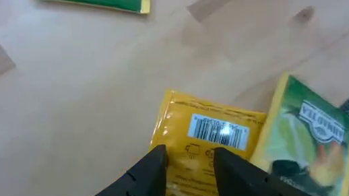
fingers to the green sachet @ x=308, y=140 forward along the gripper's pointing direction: 0.7 cm
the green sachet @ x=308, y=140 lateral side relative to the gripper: right
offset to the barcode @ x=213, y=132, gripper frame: right by 1.1 cm, up by 1.2 cm and forward by 0.2 cm
